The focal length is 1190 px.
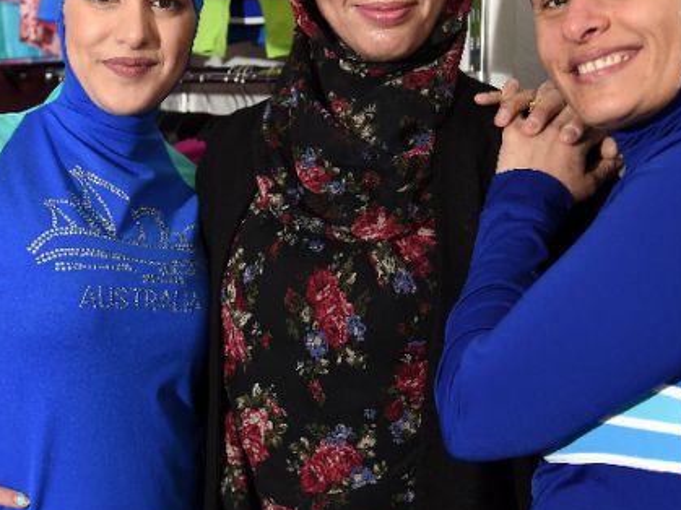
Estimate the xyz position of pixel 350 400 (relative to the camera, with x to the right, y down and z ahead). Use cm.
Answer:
(1, 16, 134)

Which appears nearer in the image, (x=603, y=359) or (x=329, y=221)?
(x=603, y=359)

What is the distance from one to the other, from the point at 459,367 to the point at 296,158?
473 millimetres

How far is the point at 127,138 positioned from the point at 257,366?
12.9 inches

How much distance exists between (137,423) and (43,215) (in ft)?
0.86

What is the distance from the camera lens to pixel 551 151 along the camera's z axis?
1.20 m

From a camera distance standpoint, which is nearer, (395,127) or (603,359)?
(603,359)

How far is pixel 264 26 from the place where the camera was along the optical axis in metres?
2.24

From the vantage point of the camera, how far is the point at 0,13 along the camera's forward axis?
9.12 ft

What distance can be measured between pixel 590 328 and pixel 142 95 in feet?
2.24

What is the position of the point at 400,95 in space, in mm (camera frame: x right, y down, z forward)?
(72, -191, 1418)

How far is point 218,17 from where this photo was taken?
7.18ft

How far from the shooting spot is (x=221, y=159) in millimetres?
1502

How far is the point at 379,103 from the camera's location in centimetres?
143

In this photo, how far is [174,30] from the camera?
56.1 inches

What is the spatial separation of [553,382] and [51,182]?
67 cm

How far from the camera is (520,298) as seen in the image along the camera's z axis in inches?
40.8

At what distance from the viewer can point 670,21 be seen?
40.7 inches

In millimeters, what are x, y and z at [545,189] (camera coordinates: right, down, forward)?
(201, -65, 1176)

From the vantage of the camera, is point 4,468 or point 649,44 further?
point 4,468

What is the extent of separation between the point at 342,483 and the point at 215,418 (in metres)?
0.17
